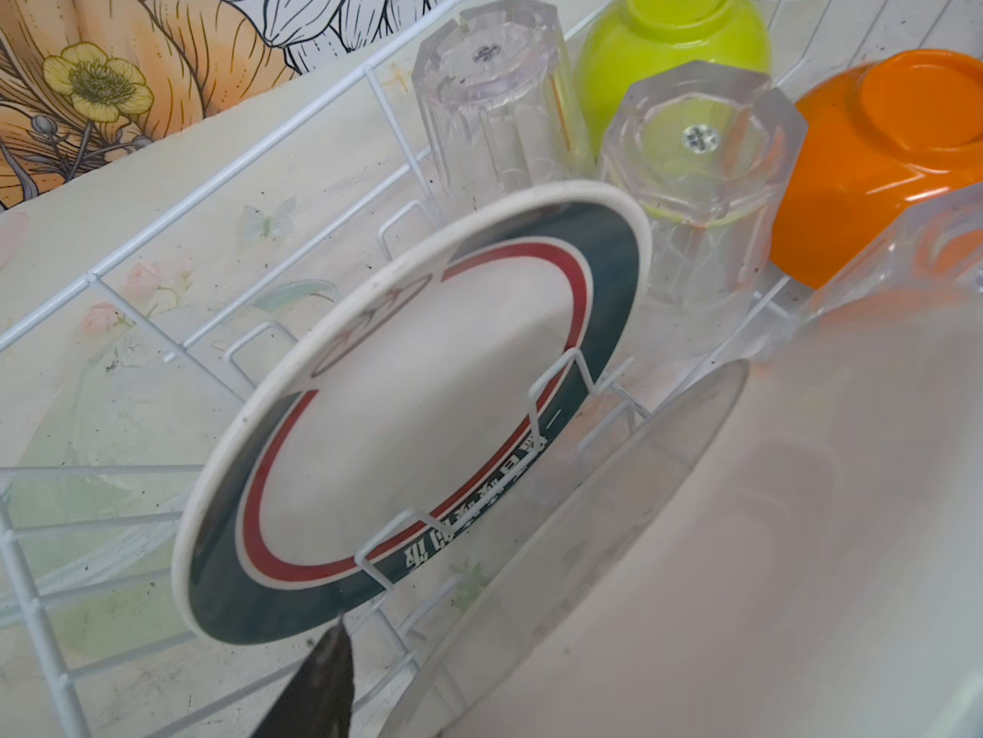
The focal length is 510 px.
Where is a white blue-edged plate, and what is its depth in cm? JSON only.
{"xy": [383, 422], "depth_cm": 14.2}
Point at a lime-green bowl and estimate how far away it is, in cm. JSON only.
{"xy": [683, 16], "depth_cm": 24.4}
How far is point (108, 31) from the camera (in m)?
0.36
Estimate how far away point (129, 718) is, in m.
0.24
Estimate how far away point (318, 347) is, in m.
0.10
